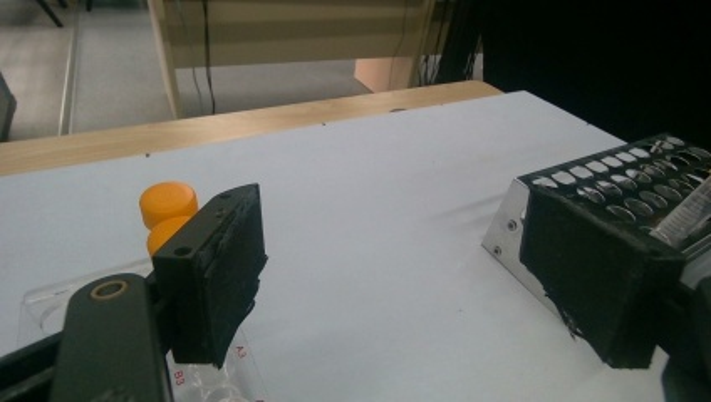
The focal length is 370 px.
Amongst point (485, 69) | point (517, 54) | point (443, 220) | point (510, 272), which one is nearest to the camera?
point (510, 272)

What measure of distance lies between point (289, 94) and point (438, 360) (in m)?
2.001

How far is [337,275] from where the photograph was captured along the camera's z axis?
276 millimetres

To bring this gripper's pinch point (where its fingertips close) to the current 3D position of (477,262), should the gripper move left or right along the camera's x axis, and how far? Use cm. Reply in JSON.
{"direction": "right", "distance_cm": 9.3}

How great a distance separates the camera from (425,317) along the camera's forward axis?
0.257 meters

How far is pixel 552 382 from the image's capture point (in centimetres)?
23.1

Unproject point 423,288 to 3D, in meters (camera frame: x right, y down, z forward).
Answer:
(0.052, 0.067, 0.277)

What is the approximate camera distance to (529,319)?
26.6cm

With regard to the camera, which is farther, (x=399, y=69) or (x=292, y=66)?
(x=292, y=66)

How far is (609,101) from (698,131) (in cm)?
22.5

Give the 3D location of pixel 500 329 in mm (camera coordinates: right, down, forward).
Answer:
(103, 91, 258)

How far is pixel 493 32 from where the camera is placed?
1400 mm

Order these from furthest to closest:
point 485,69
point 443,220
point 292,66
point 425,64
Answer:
point 292,66, point 425,64, point 485,69, point 443,220

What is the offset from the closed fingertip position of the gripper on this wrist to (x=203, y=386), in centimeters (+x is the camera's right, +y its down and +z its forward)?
(-9.1, 9.7, 8.2)

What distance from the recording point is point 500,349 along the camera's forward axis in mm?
245

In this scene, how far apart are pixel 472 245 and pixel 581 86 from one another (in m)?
1.041

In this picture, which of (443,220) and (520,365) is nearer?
(520,365)

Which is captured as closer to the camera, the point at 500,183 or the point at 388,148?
the point at 500,183

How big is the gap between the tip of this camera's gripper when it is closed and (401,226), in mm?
219

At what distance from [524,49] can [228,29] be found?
1.084 meters

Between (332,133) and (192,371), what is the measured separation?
1.009 feet

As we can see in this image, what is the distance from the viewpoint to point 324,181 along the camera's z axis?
366 mm

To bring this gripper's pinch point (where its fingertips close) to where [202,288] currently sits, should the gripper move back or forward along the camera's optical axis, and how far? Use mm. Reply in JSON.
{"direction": "back", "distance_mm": 46}

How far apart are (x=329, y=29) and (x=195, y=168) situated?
136.9 centimetres

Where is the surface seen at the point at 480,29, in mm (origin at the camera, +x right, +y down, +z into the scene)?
(491, -675, 1420)

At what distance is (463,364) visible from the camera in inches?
9.18

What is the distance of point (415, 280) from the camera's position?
28.2 cm
